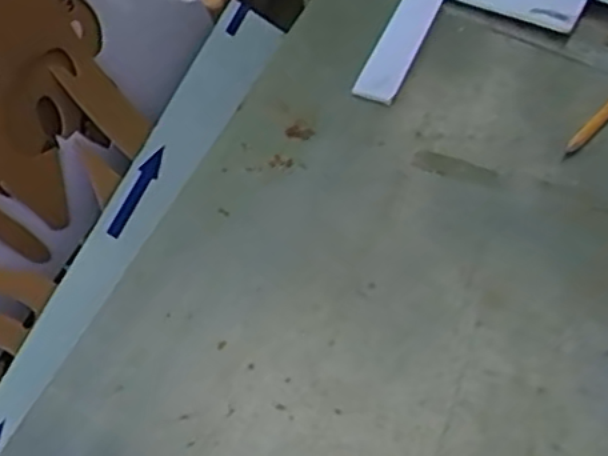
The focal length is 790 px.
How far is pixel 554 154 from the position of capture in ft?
1.659

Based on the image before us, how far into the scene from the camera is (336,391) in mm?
384

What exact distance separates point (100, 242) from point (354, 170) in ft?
2.990

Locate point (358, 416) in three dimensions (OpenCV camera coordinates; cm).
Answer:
(2.6, 9.0, 37.8)

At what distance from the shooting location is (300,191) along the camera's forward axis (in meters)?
0.475

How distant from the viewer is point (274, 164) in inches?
19.20

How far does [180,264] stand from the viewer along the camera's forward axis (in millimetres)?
441

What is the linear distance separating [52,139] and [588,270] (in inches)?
42.14

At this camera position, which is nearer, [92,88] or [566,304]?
[566,304]

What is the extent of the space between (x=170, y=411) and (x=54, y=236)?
3.366 feet

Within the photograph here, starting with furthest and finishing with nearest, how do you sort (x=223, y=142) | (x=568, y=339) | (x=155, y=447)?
(x=223, y=142), (x=568, y=339), (x=155, y=447)

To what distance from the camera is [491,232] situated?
46.1cm

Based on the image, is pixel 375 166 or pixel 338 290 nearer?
pixel 338 290

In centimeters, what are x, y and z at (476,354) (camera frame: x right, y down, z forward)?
(8.8, 6.5, 40.5)

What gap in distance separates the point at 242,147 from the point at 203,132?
104.4 cm

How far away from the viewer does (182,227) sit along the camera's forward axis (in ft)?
1.512

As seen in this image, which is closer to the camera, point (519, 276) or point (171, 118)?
point (519, 276)

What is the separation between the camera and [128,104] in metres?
1.428

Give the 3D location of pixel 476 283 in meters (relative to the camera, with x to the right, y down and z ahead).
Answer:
(0.095, 0.030, 0.433)

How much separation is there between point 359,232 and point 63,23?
1030mm

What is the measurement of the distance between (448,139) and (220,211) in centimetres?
15.8

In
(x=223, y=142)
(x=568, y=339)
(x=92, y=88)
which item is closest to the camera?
(x=568, y=339)

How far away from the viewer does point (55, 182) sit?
4.387 ft
